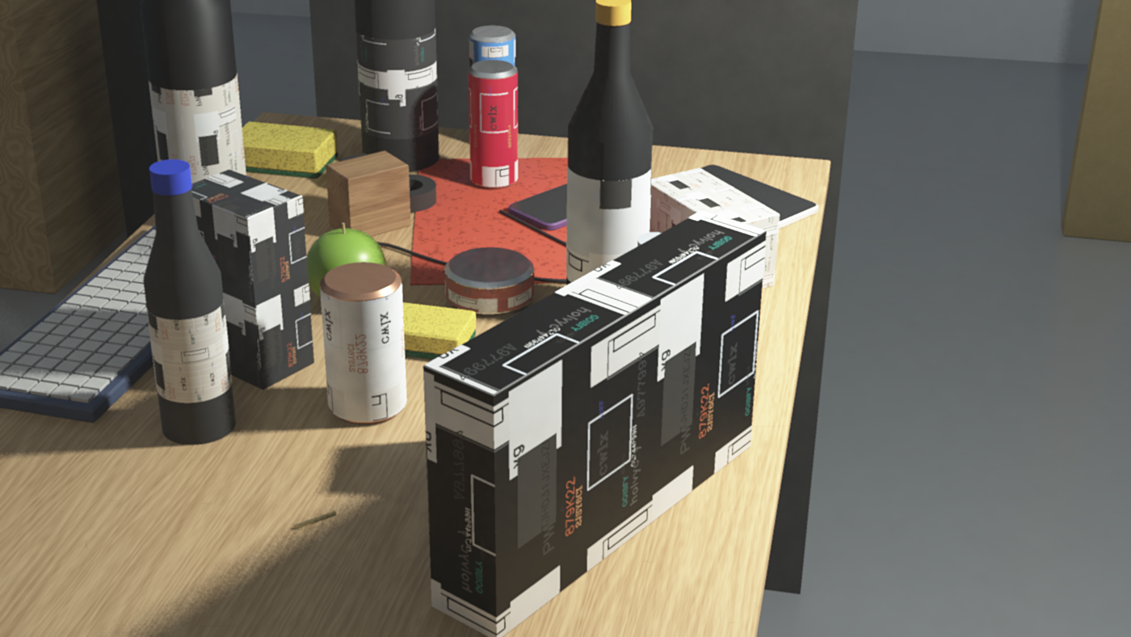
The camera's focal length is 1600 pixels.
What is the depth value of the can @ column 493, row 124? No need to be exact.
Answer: 1.7 meters
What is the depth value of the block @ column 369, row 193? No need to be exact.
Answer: 1.6 meters
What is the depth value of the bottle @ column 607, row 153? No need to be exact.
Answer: 1.4 meters
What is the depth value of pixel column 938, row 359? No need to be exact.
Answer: 3.1 meters
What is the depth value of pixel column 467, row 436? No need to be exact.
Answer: 1.0 meters
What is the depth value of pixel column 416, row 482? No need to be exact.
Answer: 1.3 meters
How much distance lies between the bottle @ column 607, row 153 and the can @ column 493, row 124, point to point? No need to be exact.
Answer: 0.4 meters
